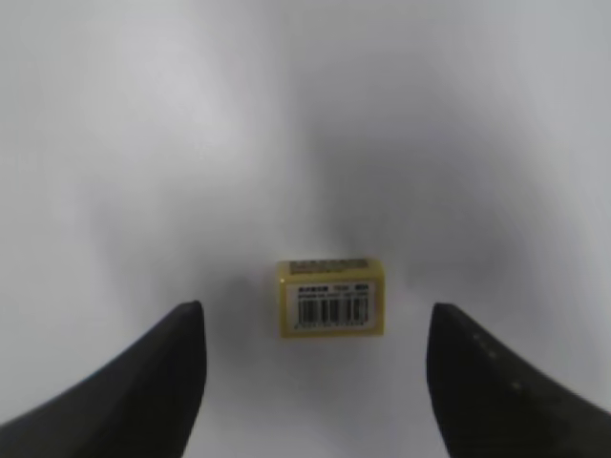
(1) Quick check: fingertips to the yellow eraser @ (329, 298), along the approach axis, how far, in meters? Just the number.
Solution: 0.021
